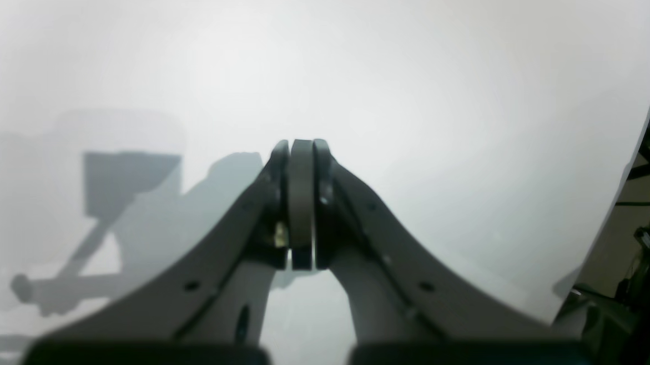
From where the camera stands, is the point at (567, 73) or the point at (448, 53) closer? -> the point at (448, 53)
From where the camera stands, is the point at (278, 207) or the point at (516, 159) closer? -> the point at (278, 207)
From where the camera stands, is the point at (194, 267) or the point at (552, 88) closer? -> the point at (194, 267)
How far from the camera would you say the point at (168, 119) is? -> 15.0 cm
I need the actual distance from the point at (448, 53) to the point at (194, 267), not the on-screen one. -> 20.2 cm
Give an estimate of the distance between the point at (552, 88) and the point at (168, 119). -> 28.2 cm
